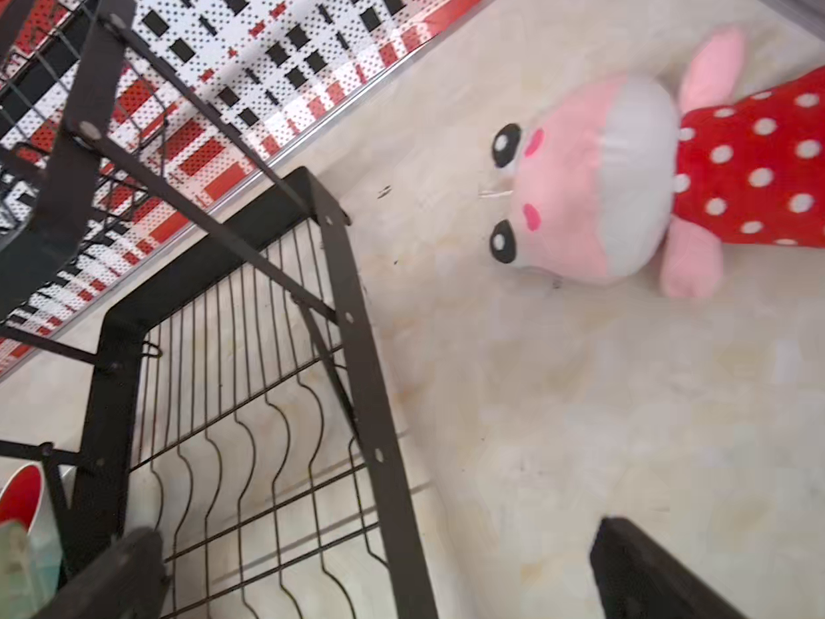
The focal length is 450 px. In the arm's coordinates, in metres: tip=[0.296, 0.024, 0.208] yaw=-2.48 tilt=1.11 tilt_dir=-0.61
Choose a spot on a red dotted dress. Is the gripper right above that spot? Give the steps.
Red dotted dress: pixel (773, 156)
Going straight down, the gripper lands at: (571, 592)
Offset right in the image ≈ 0.142 m
Offset up in the image ≈ 0.164 m
Image right, in the arm's axes = (cos(yaw), sin(yaw)) = (cos(-2.48), sin(-2.48)) = (-0.789, -0.614)
Image up, in the arm's axes = (-sin(yaw), cos(yaw)) = (0.614, -0.789)
Move = offset right * image right + offset up * image up = 0.142 * (-0.789, -0.614) + 0.164 * (0.614, -0.789) = (-0.011, -0.217) m
Goal = tip + move = (0.296, 0.024) + (-0.011, -0.217) = (0.285, -0.193) m
Length of the move = sqrt((-0.011)^2 + (-0.217)^2) = 0.217 m
Lined up (within 0.02 m)? 0.217 >= 0.02, so no
